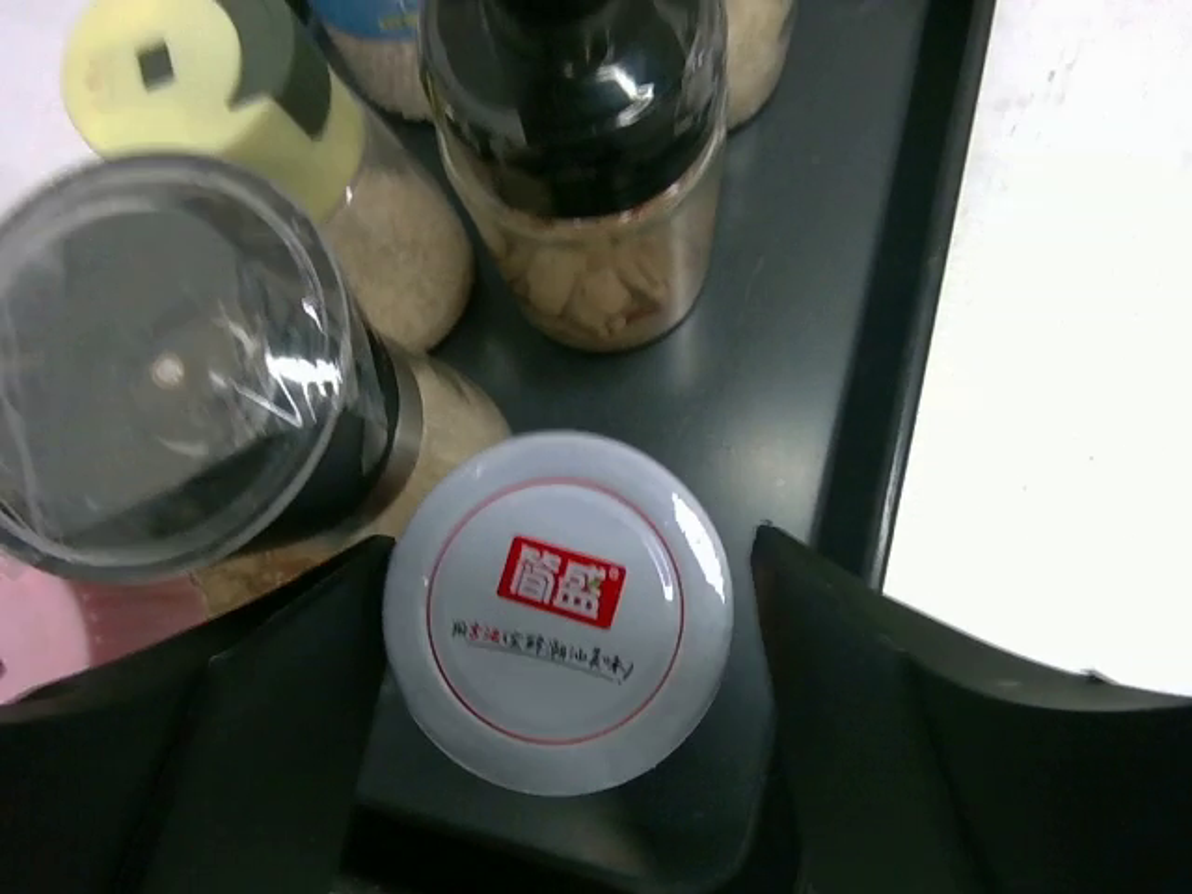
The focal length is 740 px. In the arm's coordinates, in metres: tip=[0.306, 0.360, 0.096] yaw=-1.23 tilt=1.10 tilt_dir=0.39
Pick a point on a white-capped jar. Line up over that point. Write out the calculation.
White-capped jar: pixel (555, 652)
Going straight down, the gripper lands at: (574, 548)
Error right in the picture ~ 0.000 m
Error up in the picture ~ -0.019 m
Picture right, in the arm's axes = (cos(yaw), sin(yaw)) = (cos(-1.23), sin(-1.23)) = (0.334, -0.942)
Picture up, in the arm's axes = (-sin(yaw), cos(yaw)) = (0.942, 0.334)
Move = error right * picture right + error up * picture up = 0.000 * (0.334, -0.942) + (-0.019) * (0.942, 0.334) = (-0.018, -0.006) m
Target = tip + move = (0.306, 0.360) + (-0.018, -0.006) = (0.288, 0.354) m
Length of the move = sqrt((-0.018)**2 + (-0.006)**2) = 0.019 m
Already lined up (within 0.02 m)? 0.019 < 0.02, so yes
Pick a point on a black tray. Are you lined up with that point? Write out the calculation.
Black tray: pixel (902, 336)
Going straight down, the gripper lands at: (574, 548)
Error right in the picture ~ 0.090 m
Error up in the picture ~ 0.067 m
Picture right, in the arm's axes = (cos(yaw), sin(yaw)) = (cos(-1.23), sin(-1.23)) = (0.334, -0.942)
Picture up, in the arm's axes = (-sin(yaw), cos(yaw)) = (0.942, 0.334)
Move = error right * picture right + error up * picture up = 0.090 * (0.334, -0.942) + 0.067 * (0.942, 0.334) = (0.093, -0.062) m
Target = tip + move = (0.306, 0.360) + (0.093, -0.062) = (0.399, 0.298) m
Length of the move = sqrt(0.093**2 + (-0.062)**2) = 0.112 m
Lined up (within 0.02 m)? 0.112 >= 0.02, so no
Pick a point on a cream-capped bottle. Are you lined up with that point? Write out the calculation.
Cream-capped bottle: pixel (187, 75)
Going straight down, the gripper lands at: (574, 548)
Error right in the picture ~ -0.067 m
Error up in the picture ~ 0.086 m
Picture right, in the arm's axes = (cos(yaw), sin(yaw)) = (cos(-1.23), sin(-1.23)) = (0.334, -0.942)
Picture up, in the arm's axes = (-sin(yaw), cos(yaw)) = (0.942, 0.334)
Move = error right * picture right + error up * picture up = -0.067 * (0.334, -0.942) + 0.086 * (0.942, 0.334) = (0.059, 0.092) m
Target = tip + move = (0.306, 0.360) + (0.059, 0.092) = (0.365, 0.452) m
Length of the move = sqrt(0.059**2 + 0.092**2) = 0.109 m
Lined up (within 0.02 m)? 0.109 >= 0.02, so no
